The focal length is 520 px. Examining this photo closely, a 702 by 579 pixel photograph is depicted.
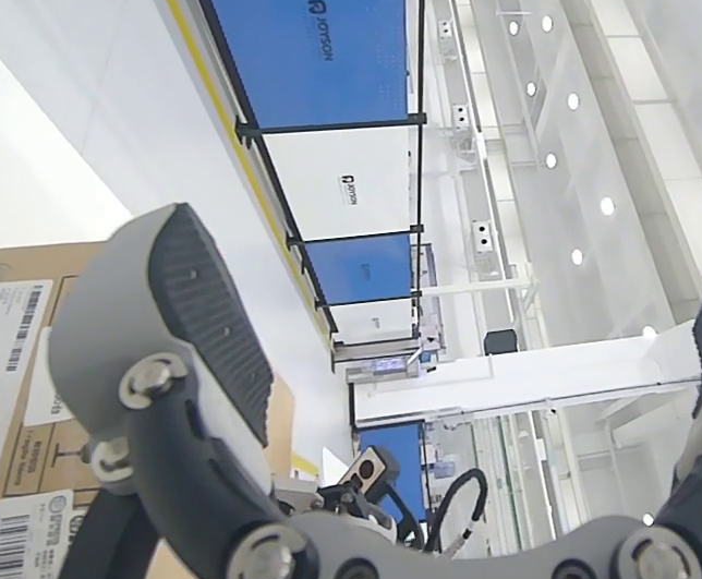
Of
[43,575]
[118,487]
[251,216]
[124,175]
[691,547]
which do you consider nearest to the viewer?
[691,547]

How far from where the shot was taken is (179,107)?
8.136 feet

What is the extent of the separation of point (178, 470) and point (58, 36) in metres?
1.895

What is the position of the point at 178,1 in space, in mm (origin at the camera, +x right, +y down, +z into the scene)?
(-802, -1313, 2416)

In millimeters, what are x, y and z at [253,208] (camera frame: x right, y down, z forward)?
(-640, -540, 3629)

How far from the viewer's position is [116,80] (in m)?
1.930

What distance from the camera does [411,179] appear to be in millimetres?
3752

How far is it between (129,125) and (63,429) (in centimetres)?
203.6

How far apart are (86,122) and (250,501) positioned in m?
1.942

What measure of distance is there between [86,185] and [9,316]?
299 millimetres

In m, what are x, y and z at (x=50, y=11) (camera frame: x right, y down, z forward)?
(-0.858, -0.788, 1.556)

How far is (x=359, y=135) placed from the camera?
335.2 cm

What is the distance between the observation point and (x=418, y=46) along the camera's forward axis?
106.97 inches

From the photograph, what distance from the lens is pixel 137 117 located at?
6.870 feet

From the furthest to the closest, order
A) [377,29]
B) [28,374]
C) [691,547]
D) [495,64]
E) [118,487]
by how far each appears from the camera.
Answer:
1. [495,64]
2. [377,29]
3. [28,374]
4. [118,487]
5. [691,547]

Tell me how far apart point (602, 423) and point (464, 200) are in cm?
338.7

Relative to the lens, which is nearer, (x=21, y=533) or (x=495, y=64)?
(x=21, y=533)

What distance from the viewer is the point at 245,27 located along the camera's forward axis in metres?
2.614

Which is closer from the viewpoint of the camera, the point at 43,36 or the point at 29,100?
the point at 29,100

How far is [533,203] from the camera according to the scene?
6.958 m

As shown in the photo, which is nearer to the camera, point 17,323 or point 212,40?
point 17,323

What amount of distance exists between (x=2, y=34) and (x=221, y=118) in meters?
1.696

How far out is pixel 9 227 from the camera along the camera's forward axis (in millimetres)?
428
